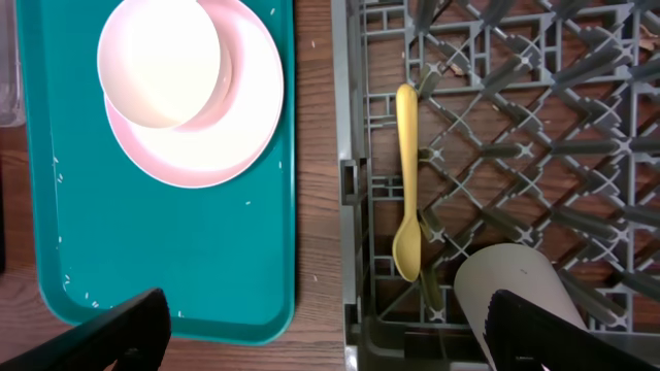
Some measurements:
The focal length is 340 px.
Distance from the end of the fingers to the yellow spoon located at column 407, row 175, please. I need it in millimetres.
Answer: 179 millimetres.
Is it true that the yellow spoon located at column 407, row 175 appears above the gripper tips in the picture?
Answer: Yes.
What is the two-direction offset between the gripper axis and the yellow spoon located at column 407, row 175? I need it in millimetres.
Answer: Right: 61 millimetres, down: 30 millimetres.
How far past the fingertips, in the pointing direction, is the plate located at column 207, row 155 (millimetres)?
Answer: 244 millimetres.
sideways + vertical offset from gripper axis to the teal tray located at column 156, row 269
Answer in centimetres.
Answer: Left: 18.7 centimetres, down: 16.4 centimetres.
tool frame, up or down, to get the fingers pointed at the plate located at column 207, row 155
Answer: Down.
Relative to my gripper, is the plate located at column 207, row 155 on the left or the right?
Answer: Left.
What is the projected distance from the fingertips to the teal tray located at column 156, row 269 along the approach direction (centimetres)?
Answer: 21.7 centimetres.
